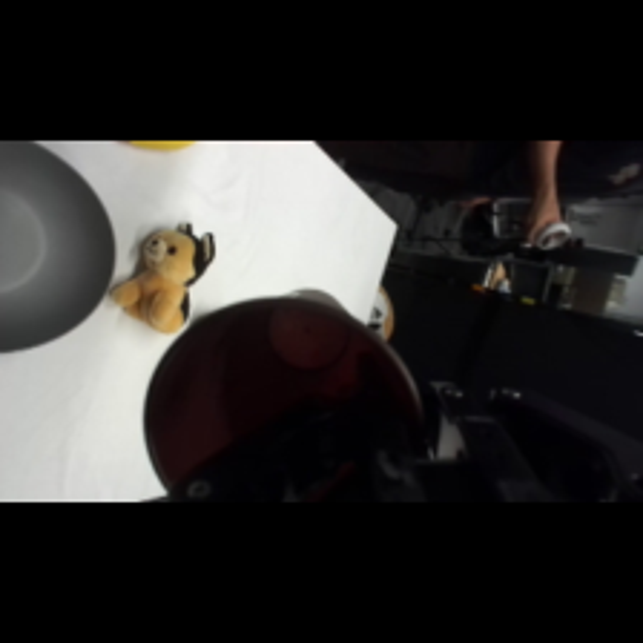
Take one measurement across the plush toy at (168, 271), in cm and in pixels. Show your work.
Real span ≈ 11.5 cm
Edge pixels: (142, 319), (191, 231)
Span in the image = √((191 - 142)² + (319 - 231)²) = 101 px
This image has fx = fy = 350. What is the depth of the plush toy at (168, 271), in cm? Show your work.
Depth = focal length × real span / span in the image = 350 × 11.5 / 101 = 39.9 cm
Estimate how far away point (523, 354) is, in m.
2.02
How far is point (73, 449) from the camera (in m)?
0.40
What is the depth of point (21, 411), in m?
0.36
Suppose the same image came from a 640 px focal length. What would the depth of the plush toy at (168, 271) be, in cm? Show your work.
Depth = focal length × real span / span in the image = 640 × 11.5 / 101 = 72.9 cm
